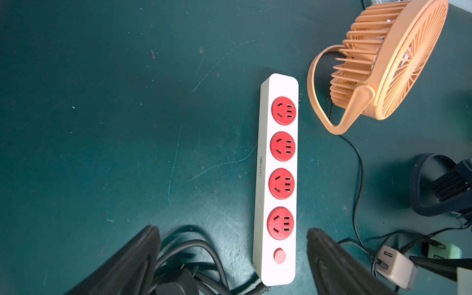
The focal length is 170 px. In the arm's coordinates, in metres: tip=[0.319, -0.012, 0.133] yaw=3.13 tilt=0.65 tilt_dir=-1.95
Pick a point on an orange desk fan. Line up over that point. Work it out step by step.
Orange desk fan: at (382, 64)
Going straight down, the gripper lands at: (209, 198)
Error right in the picture ≈ 0.163 m
Error up in the picture ≈ 0.135 m
Picture right, in the arm's axes = (cos(yaw), sin(yaw)) = (cos(3.13), sin(3.13)) = (-1.000, 0.012)
Picture up, in the arm's axes = (-sin(yaw), cos(yaw)) = (-0.012, -1.000)
Move = error right × picture right + error up × picture up = 0.163 × (-1.000, 0.012) + 0.135 × (-0.012, -1.000) = (-0.165, -0.133) m
New position = tip + move = (0.319, -0.012) + (-0.165, -0.133) = (0.154, -0.145) m
Distance to move = √((-0.165)² + (-0.133)²) = 0.212 m
Lined up before moving (within 0.02 m)? 0.212 ≥ 0.02, so no
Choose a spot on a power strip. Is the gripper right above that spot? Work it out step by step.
Power strip: at (280, 179)
Going straight down, the gripper lands at: (209, 198)
Error right in the picture ≈ 0.083 m
Error up in the picture ≈ 0.022 m
Picture right, in the arm's axes = (cos(yaw), sin(yaw)) = (cos(3.13), sin(3.13)) = (-1.000, 0.012)
Picture up, in the arm's axes = (-sin(yaw), cos(yaw)) = (-0.012, -1.000)
Move = error right × picture right + error up × picture up = 0.083 × (-1.000, 0.012) + 0.022 × (-0.012, -1.000) = (-0.083, -0.021) m
New position = tip + move = (0.319, -0.012) + (-0.083, -0.021) = (0.236, -0.033) m
Distance to move = √((-0.083)² + (-0.021)²) = 0.086 m
Lined up (within 0.02 m)? 0.086 ≥ 0.02, so no
